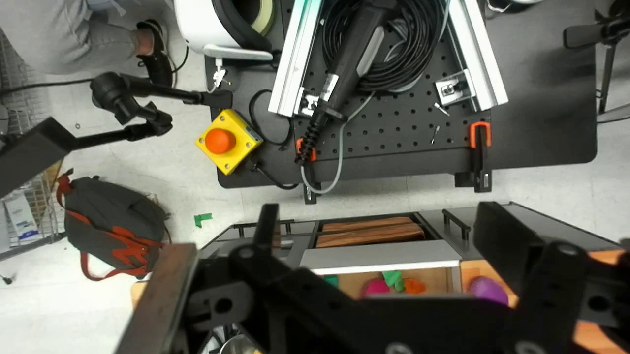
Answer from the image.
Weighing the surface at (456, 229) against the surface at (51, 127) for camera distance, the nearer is the surface at (51, 127).
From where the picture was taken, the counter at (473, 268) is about 29.2 inches away.
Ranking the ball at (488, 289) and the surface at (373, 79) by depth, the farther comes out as the ball at (488, 289).
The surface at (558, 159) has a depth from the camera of 22.2 inches.
